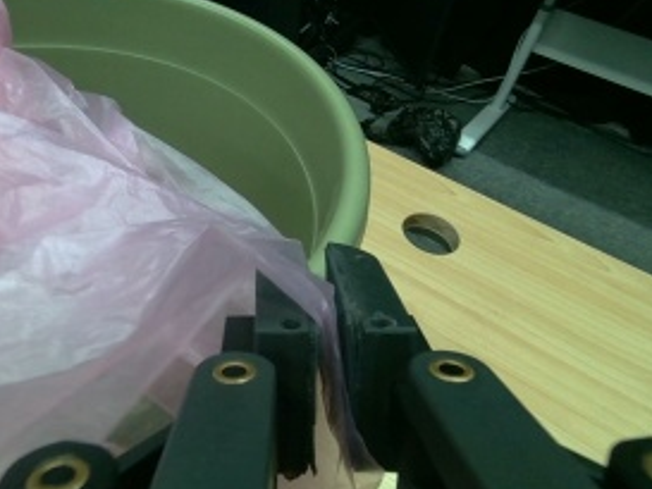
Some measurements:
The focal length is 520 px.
### please estimate depth for point <574, 354>
From the lens, point <574, 354> is about 388mm away.

### please estimate depth for point <488, 108>
From the lens, point <488, 108> is about 1851mm away.

### please estimate depth for point <306, 94>
From the lens, point <306, 94> is about 197mm away.

### please estimate depth for point <419, 428>
From the lens, point <419, 428> is about 65mm away.

